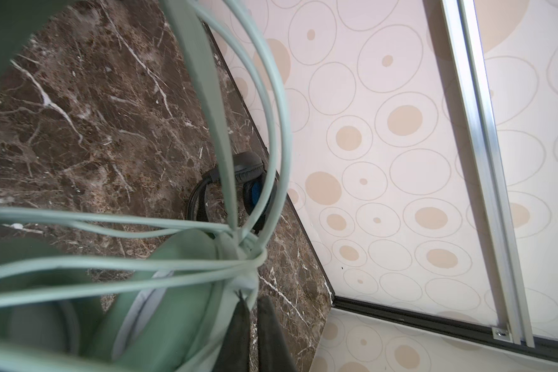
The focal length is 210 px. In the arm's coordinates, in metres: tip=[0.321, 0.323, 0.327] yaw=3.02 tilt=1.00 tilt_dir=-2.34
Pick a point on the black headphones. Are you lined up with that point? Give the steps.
Black headphones: at (249, 168)
Going straight down, the gripper lands at: (107, 268)
Error right in the picture ≈ 0.190 m
Error up in the picture ≈ 0.166 m
Picture right, in the arm's axes = (cos(yaw), sin(yaw)) = (cos(3.02), sin(3.02)) = (-0.993, 0.121)
Picture up, in the arm's axes = (-sin(yaw), cos(yaw)) = (-0.121, -0.993)
Move = error right × picture right + error up × picture up = 0.190 × (-0.993, 0.121) + 0.166 × (-0.121, -0.993) = (-0.209, -0.142) m
Goal = tip + move = (0.321, 0.323) + (-0.209, -0.142) = (0.112, 0.181) m
Length of the move = √((-0.209)² + (-0.142)²) = 0.253 m
Lined up (within 0.02 m)? 0.253 ≥ 0.02, so no
